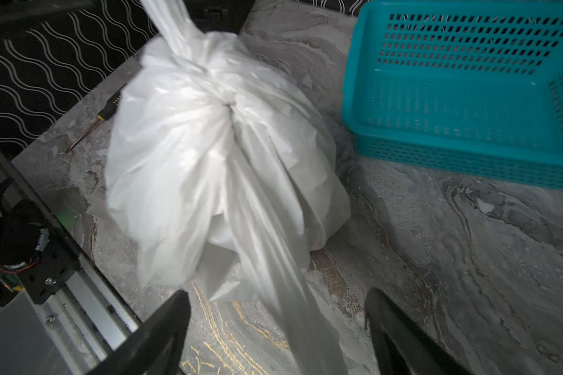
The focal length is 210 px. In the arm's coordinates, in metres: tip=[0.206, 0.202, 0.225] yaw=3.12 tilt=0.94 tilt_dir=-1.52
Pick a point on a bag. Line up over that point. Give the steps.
Bag: pixel (226, 195)
Going straight down, the gripper lands at: (282, 303)
Error right in the picture ≈ -0.025 m
Error up in the picture ≈ 0.042 m
Picture right, in the arm's axes = (cos(yaw), sin(yaw)) = (cos(3.12), sin(3.12)) = (-1.000, 0.022)
Picture up, in the arm's axes = (-sin(yaw), cos(yaw)) = (-0.022, -1.000)
Move = error right × picture right + error up × picture up = -0.025 × (-1.000, 0.022) + 0.042 × (-0.022, -1.000) = (0.024, -0.043) m
Goal = tip + move = (0.206, 0.202) + (0.024, -0.043) = (0.230, 0.159) m
Distance to move = √(0.024² + (-0.043)²) = 0.049 m
Lined up before moving (within 0.02 m)? 0.049 ≥ 0.02, so no
